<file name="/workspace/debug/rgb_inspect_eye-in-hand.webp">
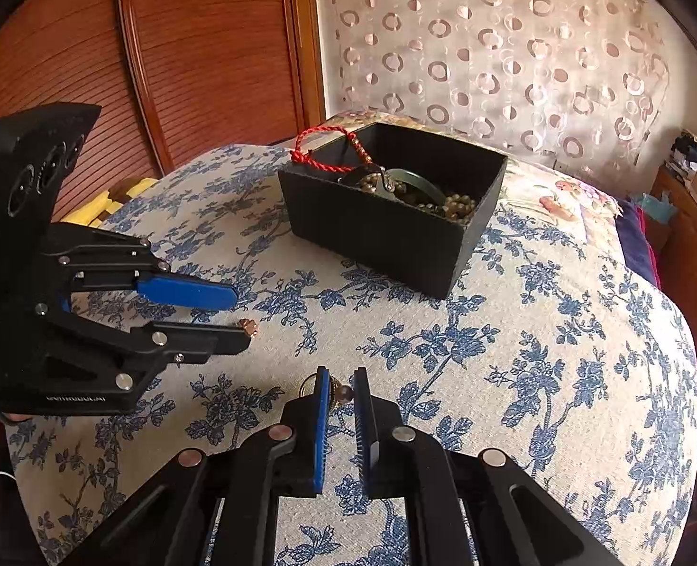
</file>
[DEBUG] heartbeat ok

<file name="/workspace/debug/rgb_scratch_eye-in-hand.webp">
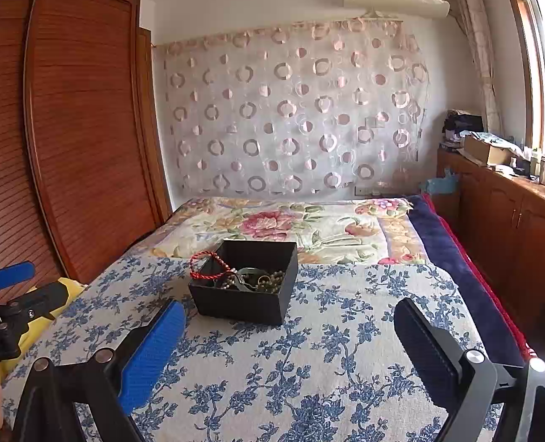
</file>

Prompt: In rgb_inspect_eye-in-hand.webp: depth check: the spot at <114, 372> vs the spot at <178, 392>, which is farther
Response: spot at <178, 392>

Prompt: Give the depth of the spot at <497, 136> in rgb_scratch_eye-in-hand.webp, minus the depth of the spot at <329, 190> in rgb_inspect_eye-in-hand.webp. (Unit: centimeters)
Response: 114.6

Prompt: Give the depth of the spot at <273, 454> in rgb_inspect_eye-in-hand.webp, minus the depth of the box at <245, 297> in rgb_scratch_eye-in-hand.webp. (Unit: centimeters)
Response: -24.3

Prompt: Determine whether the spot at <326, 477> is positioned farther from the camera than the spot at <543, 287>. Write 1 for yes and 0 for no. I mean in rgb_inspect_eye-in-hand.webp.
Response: 0

